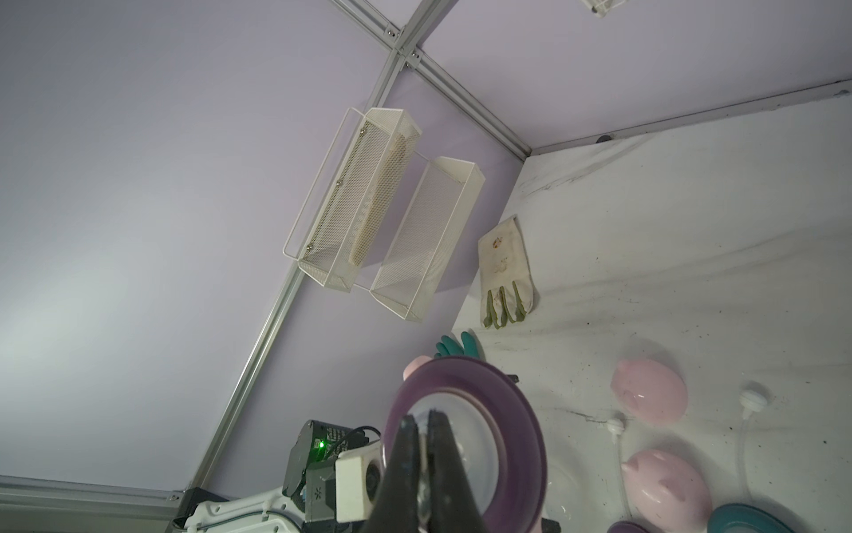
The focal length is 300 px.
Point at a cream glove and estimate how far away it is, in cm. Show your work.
Location: (504, 267)
Edge pixels: (504, 220), (507, 321)
Span in pixels = √((507 - 504)² + (321 - 220)²) = 101 px
Physical span ≈ 23.7 cm
Depth = focal length · physical span / span in pixels = 300 · 23.7 / 101 = 70.4 cm
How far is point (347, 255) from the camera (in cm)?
54.0
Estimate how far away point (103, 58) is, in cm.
48.9
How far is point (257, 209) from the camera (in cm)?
60.1
